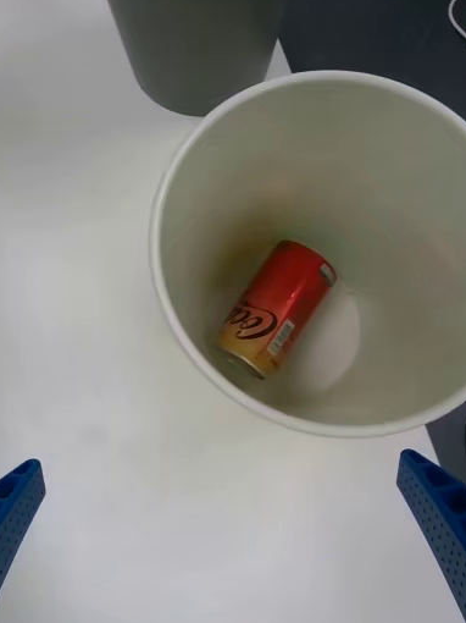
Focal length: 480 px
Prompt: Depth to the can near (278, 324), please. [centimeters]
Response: 42.6

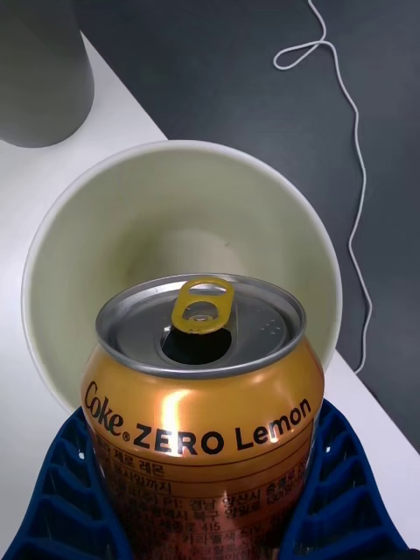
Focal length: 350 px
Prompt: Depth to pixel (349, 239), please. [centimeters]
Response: 135.5

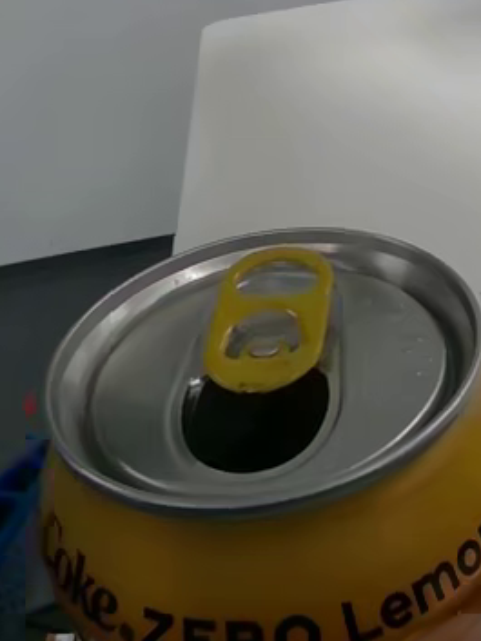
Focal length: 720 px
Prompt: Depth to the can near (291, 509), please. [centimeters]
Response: 7.1

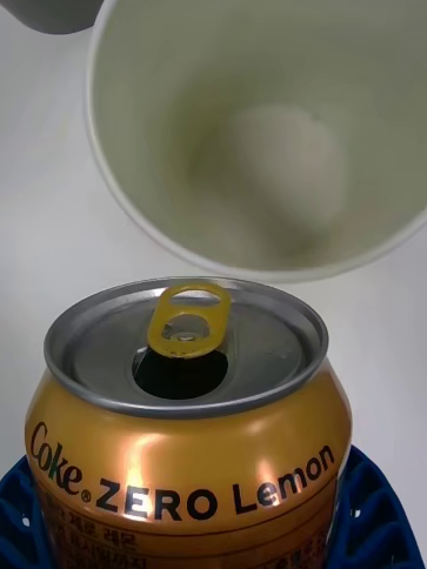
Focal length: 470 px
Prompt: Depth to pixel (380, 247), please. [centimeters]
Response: 23.0

